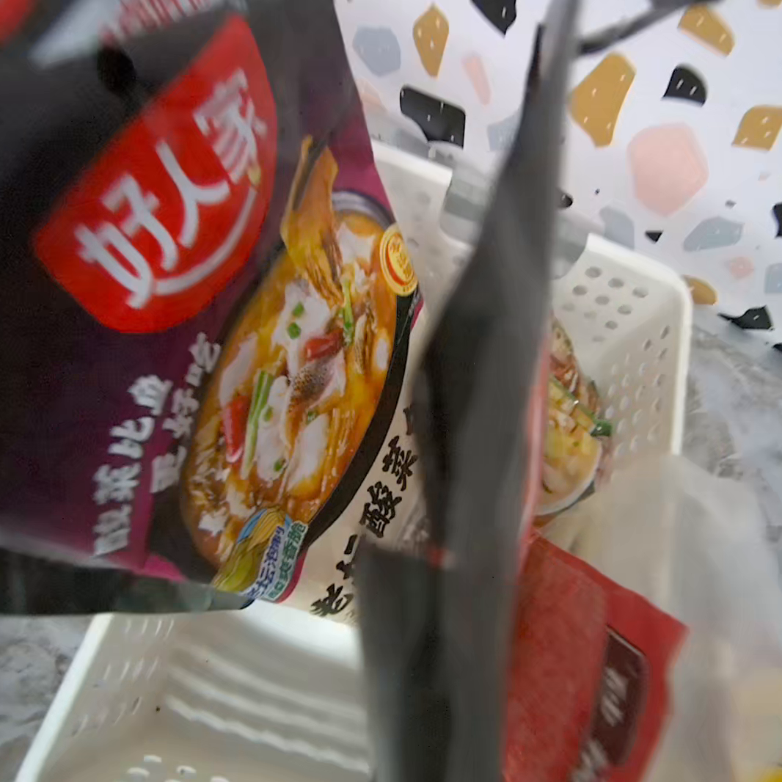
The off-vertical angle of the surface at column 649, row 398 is 7°.
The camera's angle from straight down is 25°.
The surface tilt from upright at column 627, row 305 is 4°.
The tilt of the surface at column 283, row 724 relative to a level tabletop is 2°.
